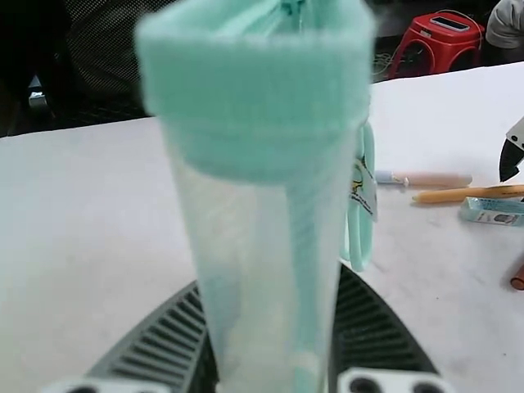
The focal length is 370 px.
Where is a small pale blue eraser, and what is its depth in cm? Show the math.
Location: (499, 212)
Endpoints: (491, 223), (493, 199)
Size in the image = sqrt((493 - 491)^2 + (223 - 199)^2) = 24 px
True size: about 1.9 cm
Distance from the camera = focal length * true size / size in the image = 370 * 1.9 / 24 = 29.3 cm
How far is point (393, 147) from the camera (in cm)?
34.9
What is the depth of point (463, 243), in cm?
27.0
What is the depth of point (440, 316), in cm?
23.6
